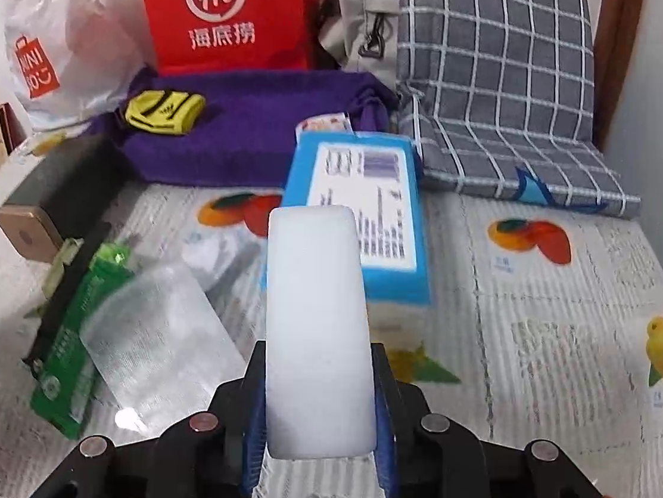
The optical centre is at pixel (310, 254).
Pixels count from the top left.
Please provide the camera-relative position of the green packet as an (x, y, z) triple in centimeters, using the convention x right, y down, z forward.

(-17.1, 6.3, 20.4)

